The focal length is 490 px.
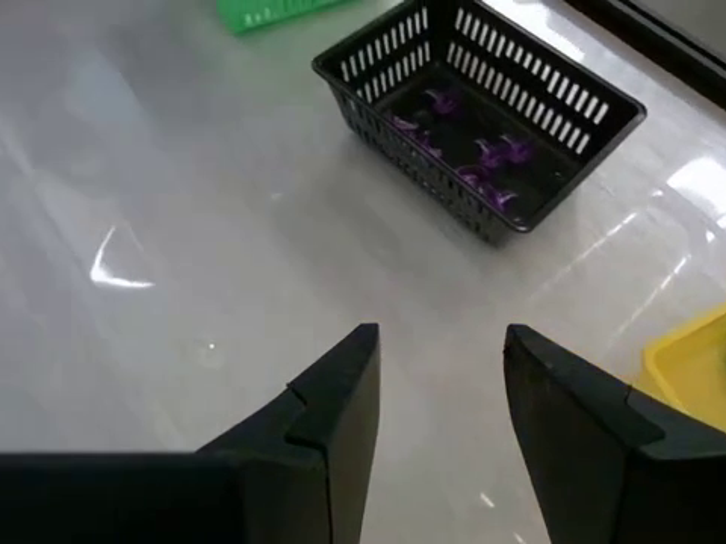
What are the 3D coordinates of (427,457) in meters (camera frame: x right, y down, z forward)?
(0.031, 0.088, 0.233)

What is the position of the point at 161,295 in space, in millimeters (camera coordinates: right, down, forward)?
(-108, 13, 276)

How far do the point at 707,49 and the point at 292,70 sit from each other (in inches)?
11.56

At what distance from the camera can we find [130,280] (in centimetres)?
28.1

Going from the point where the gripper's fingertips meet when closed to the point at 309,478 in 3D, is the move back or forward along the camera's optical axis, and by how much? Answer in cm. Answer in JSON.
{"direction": "back", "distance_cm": 5.8}

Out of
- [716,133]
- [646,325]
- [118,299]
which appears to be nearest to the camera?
[646,325]

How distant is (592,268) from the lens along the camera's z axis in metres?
0.27

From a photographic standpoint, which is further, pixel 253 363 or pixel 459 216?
pixel 459 216

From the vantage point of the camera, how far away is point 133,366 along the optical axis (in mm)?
259

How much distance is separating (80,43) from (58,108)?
0.06 meters

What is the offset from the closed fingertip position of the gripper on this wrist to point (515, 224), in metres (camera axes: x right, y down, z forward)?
(0.050, -0.040, 0.115)

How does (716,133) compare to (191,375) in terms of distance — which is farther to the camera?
(716,133)

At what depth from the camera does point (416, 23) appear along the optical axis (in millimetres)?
304

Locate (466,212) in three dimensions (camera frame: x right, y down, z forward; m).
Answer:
(0.057, -0.033, 0.265)

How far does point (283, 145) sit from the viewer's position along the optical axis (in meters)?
0.32

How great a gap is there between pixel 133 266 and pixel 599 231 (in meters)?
0.27

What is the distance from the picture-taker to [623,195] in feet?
0.96

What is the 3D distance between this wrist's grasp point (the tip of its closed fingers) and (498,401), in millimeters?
150

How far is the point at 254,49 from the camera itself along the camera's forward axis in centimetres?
35.6

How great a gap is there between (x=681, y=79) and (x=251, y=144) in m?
0.31

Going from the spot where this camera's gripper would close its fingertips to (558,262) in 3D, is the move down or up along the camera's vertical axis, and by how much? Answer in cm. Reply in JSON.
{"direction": "up", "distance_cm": 2.3}

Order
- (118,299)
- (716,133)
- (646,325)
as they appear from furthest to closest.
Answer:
(716,133) → (118,299) → (646,325)

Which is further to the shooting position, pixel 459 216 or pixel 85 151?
pixel 85 151

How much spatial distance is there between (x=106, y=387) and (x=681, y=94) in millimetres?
404

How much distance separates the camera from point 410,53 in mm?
317

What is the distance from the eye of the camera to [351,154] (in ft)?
1.02

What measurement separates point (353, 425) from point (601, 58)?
37.1 centimetres
